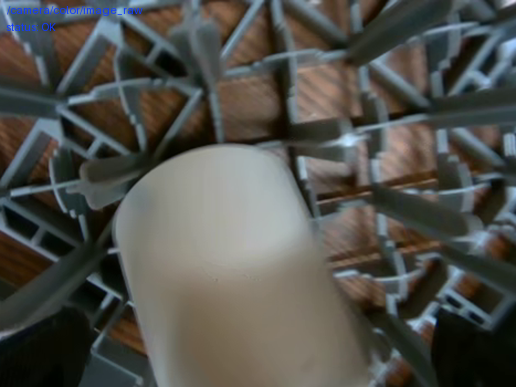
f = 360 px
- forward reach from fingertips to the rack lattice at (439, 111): 10.1 centimeters
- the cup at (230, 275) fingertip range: 1.6 centimeters
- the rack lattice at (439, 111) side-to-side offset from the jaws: Right: 8.4 centimeters
